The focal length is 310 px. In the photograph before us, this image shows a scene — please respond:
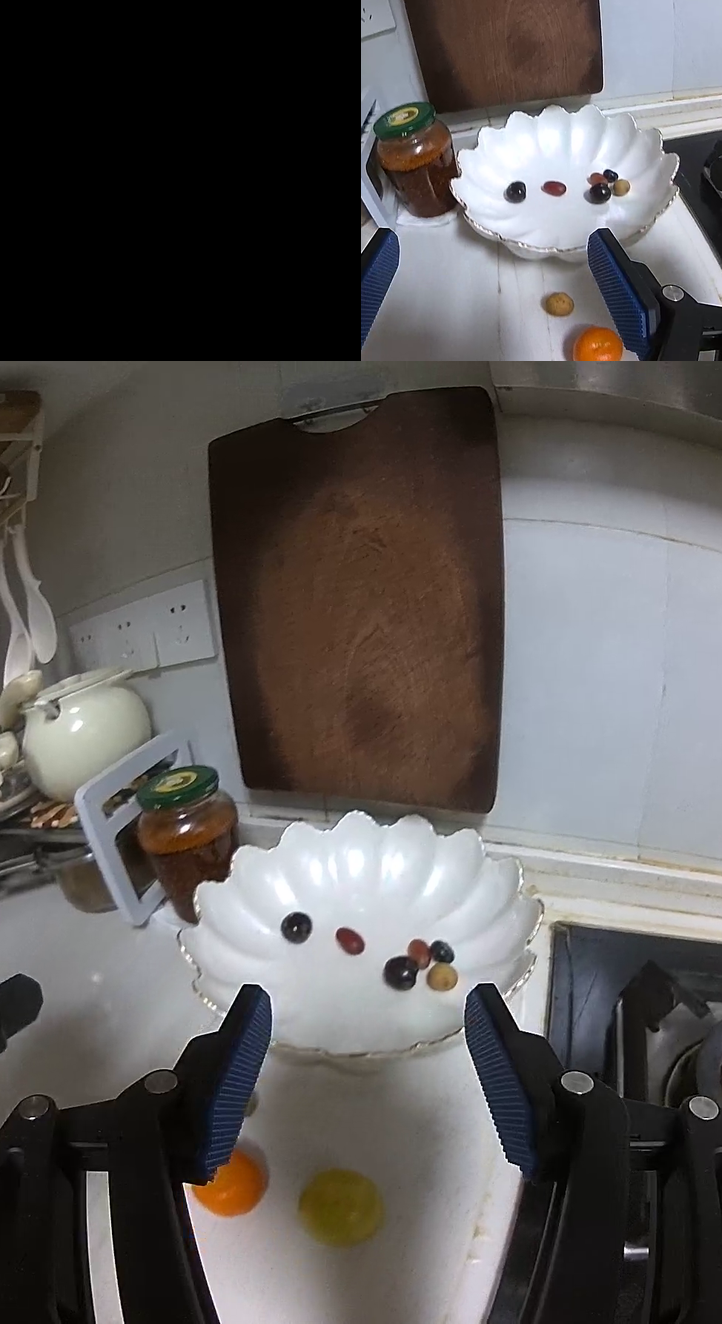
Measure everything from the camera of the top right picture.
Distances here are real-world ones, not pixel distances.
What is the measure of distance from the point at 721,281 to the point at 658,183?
149mm

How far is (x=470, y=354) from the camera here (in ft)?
0.854

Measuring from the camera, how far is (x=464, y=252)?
1.186ft

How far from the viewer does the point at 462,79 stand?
41.3cm

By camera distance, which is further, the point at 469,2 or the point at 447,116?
the point at 447,116

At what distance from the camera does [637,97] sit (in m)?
0.511

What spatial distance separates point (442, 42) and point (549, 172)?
0.802 feet

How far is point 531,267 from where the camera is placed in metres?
0.340

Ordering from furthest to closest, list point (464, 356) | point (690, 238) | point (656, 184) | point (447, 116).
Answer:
point (447, 116) > point (656, 184) > point (690, 238) > point (464, 356)

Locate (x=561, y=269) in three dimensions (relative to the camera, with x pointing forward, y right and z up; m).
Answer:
(0.335, 0.025, -0.100)

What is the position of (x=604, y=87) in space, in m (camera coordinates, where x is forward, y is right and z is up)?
(0.490, 0.110, 0.153)

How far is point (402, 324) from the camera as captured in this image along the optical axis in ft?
0.934

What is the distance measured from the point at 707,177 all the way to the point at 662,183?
109mm

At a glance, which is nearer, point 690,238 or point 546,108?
point 690,238

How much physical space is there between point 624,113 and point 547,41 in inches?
6.22

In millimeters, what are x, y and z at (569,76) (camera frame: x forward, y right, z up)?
(432, 44, 151)

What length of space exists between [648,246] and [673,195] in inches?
2.91

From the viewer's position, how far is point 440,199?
0.391m

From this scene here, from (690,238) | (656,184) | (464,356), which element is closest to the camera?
(464,356)

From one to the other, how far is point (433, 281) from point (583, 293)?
17.3cm

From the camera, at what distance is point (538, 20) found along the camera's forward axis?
37.5 centimetres

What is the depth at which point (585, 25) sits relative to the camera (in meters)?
0.386
